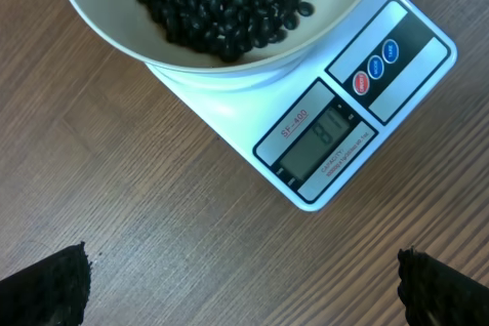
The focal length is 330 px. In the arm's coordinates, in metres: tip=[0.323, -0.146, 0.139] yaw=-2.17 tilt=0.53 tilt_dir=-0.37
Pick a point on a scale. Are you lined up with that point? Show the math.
Scale: pixel (307, 125)
Spot straight below the gripper: (278, 207)
Error right in the image ≈ 0.020 m
Error up in the image ≈ 0.057 m
Image right, in the arm's axes = (cos(yaw), sin(yaw)) = (cos(-2.17), sin(-2.17)) = (-0.564, -0.826)
Image up, in the arm's axes = (-sin(yaw), cos(yaw)) = (0.826, -0.564)
Move = error right * image right + error up * image up = 0.020 * (-0.564, -0.826) + 0.057 * (0.826, -0.564) = (0.036, -0.049) m
Target = tip + move = (0.323, -0.146) + (0.036, -0.049) = (0.359, -0.195) m
Distance to move = sqrt(0.036^2 + (-0.049)^2) = 0.061 m
Lined up (within 0.02 m)? 0.061 >= 0.02, so no
